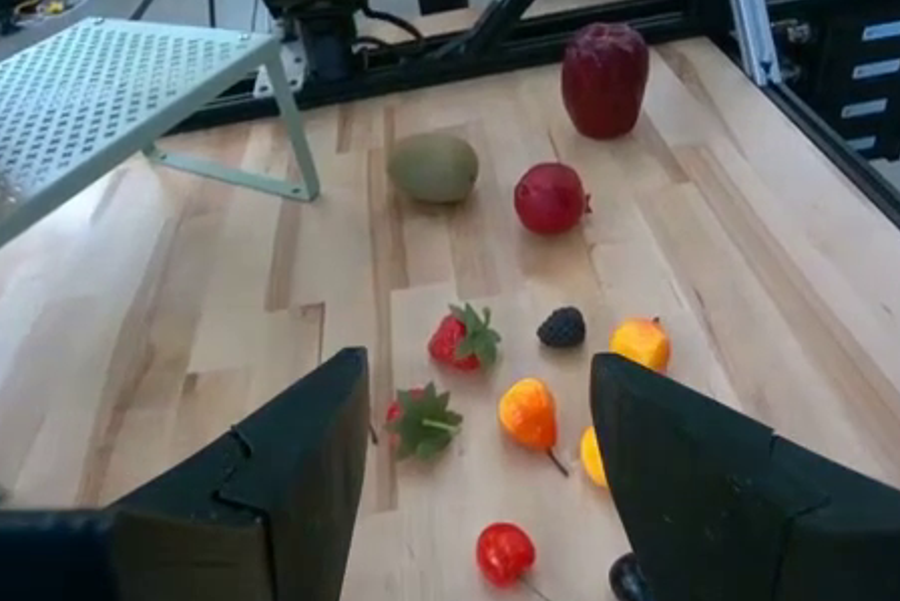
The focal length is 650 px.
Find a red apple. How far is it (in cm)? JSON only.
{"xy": [605, 55], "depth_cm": 47.6}
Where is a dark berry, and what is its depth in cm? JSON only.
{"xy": [561, 334], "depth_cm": 36.2}
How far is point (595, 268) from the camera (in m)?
0.415
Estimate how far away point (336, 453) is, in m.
0.081
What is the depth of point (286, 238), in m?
0.494
